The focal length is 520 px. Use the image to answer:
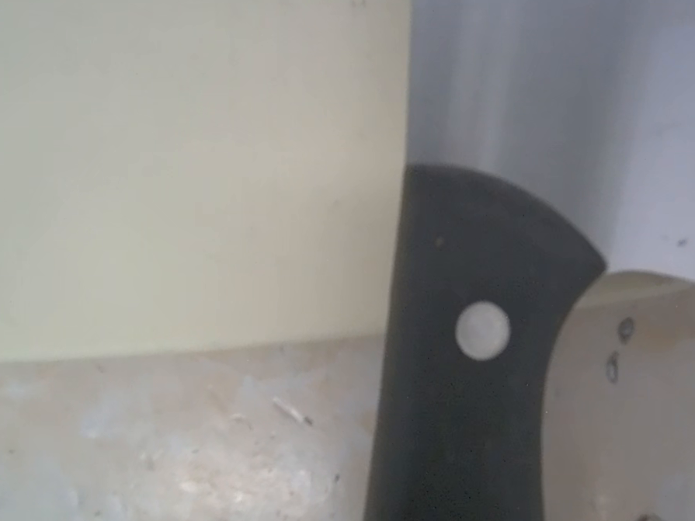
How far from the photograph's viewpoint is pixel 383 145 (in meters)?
0.090

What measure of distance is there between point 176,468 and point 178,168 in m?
0.053

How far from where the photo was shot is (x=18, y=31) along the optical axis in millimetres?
100

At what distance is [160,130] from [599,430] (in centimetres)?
9.1

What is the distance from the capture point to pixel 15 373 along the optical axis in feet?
0.362

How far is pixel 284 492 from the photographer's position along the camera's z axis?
0.334ft

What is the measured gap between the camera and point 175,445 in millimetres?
105

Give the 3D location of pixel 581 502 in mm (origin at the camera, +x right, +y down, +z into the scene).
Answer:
(44, 42, 89)

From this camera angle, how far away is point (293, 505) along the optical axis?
0.102m

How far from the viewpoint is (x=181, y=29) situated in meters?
0.094

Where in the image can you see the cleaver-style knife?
[512, 224]

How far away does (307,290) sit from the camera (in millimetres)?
95

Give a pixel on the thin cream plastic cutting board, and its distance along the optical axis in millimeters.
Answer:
(29, 86), 101 millimeters

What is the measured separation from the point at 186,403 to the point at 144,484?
0.061 feet

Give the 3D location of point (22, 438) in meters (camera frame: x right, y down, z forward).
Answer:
(-0.061, 0.032, 0.112)

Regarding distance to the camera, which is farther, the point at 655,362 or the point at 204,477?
the point at 204,477

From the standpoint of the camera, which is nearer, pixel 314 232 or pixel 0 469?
pixel 314 232

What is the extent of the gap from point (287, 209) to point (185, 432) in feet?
0.147
